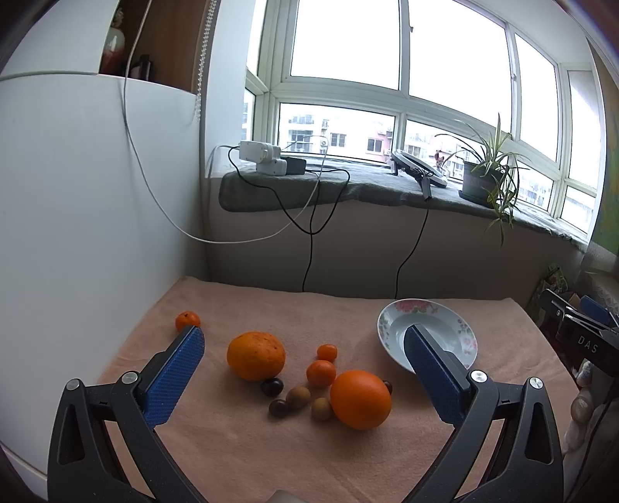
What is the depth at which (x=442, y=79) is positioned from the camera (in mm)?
932

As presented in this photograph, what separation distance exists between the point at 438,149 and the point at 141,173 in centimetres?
140.5

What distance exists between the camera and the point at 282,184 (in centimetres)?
50.6

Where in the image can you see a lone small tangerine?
(188,320)

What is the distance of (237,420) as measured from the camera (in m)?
0.218

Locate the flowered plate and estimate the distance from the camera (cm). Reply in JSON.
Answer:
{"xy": [445, 328], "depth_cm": 35.5}

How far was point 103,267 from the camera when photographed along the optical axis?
0.232 m

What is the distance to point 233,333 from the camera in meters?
0.346

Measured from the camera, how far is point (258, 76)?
923 mm

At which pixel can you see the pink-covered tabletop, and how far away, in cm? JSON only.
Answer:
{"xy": [247, 445], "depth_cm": 19.1}

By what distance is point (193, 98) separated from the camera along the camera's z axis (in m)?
0.384

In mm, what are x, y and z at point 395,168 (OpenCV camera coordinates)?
(358, -350, 844)

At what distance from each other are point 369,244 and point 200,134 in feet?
1.556

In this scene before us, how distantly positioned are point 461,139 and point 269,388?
155.3cm

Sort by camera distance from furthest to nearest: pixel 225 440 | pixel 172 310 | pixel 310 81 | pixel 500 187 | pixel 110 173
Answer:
pixel 310 81 → pixel 500 187 → pixel 172 310 → pixel 110 173 → pixel 225 440

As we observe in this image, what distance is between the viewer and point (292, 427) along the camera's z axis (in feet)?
0.715

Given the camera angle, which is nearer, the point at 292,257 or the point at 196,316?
the point at 196,316

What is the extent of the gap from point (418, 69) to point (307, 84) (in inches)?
25.85

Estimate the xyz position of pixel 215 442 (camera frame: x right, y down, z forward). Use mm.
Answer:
(-97, 201, 186)

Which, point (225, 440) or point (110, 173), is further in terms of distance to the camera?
point (110, 173)
